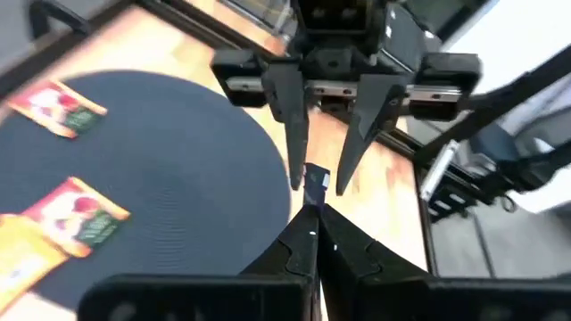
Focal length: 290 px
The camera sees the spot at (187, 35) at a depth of 58.3 centimetres.
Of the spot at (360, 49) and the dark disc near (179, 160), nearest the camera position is the spot at (360, 49).
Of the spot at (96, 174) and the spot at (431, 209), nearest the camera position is the spot at (96, 174).
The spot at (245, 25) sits 68.8 centimetres from the camera.
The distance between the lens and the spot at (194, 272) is 35.3 centimetres.
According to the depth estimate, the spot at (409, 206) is 65.4 centimetres from the camera.
